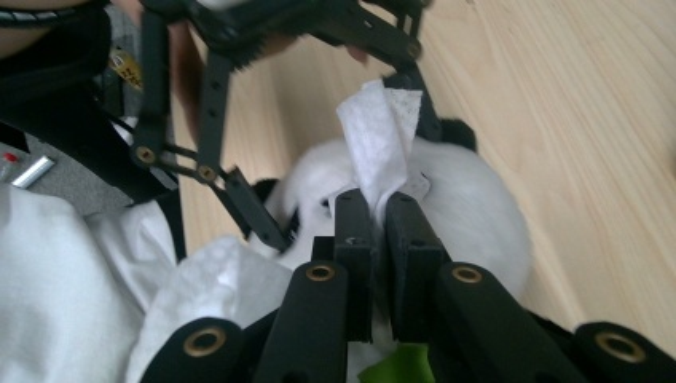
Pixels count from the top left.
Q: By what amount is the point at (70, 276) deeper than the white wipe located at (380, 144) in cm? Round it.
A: 19 cm
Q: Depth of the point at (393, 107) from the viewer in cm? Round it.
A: 11 cm
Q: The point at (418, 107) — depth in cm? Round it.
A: 12 cm
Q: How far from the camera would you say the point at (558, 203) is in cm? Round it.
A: 22 cm
